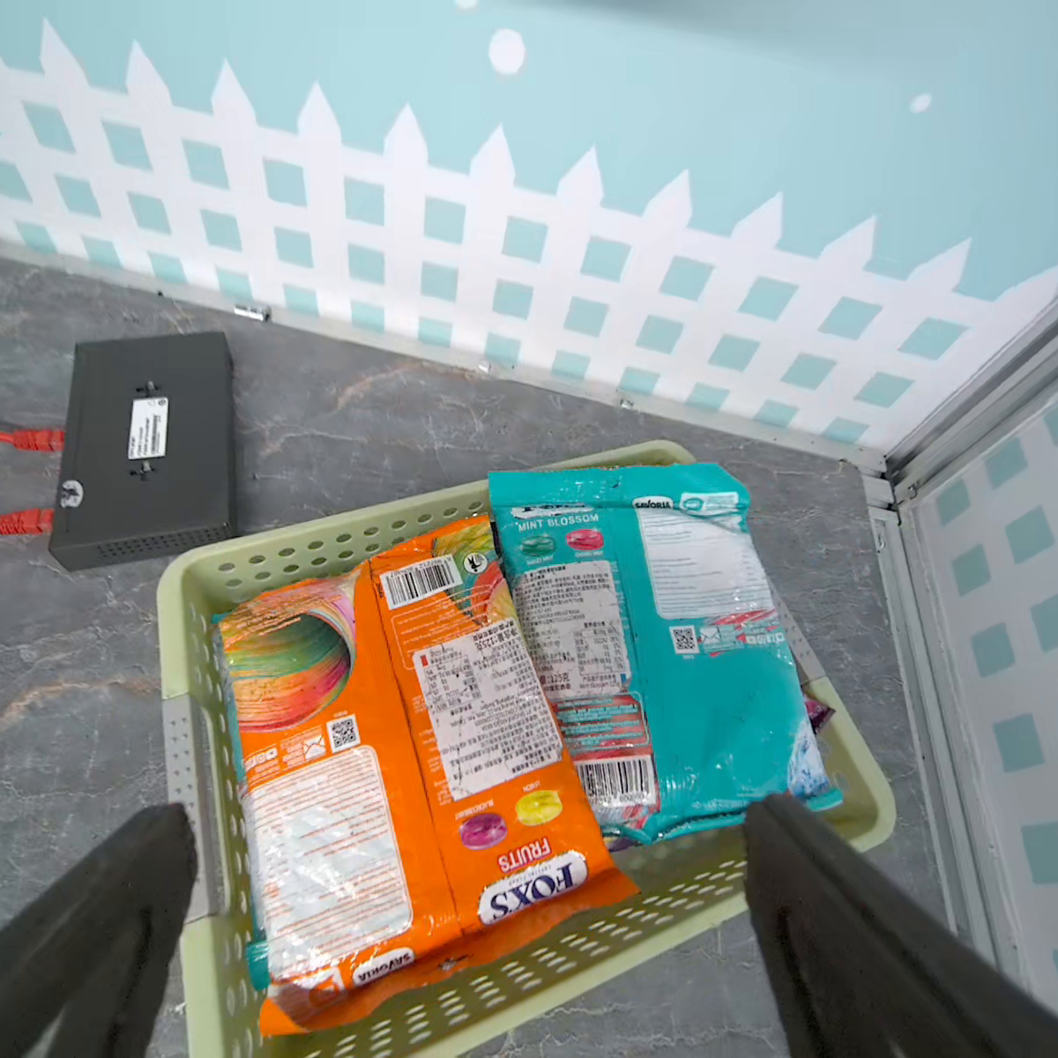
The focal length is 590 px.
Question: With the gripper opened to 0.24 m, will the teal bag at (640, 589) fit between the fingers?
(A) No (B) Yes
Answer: B

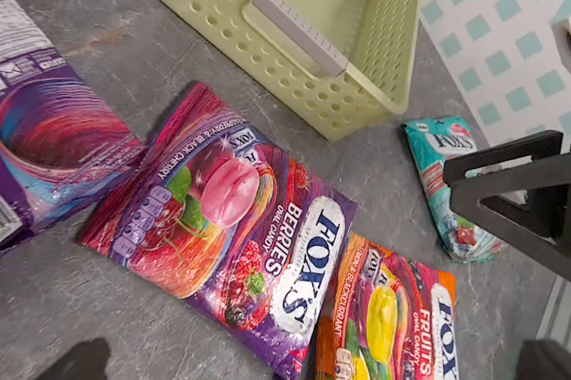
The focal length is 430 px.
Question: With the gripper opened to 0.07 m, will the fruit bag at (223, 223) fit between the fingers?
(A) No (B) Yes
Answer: A

